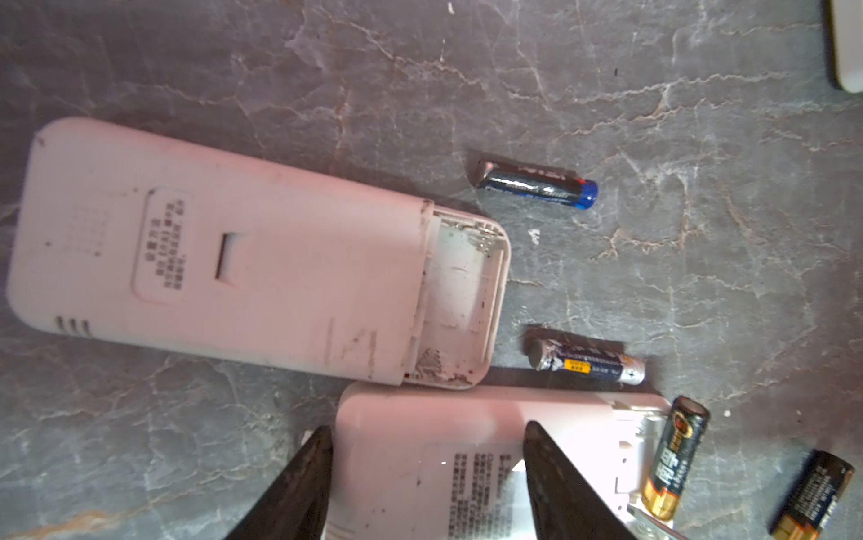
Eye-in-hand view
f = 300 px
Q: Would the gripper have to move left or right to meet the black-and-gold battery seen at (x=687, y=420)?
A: Right!
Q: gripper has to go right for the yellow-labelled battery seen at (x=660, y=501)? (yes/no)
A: Yes.
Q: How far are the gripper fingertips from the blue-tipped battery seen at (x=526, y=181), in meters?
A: Something like 0.085 m.
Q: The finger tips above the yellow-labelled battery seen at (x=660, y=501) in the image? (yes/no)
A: Yes.
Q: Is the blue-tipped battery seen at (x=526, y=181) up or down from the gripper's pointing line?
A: It's up.
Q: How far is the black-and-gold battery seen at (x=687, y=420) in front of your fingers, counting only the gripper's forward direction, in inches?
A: That'd be 0.4 in.
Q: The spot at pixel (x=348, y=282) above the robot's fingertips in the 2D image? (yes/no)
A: Yes.
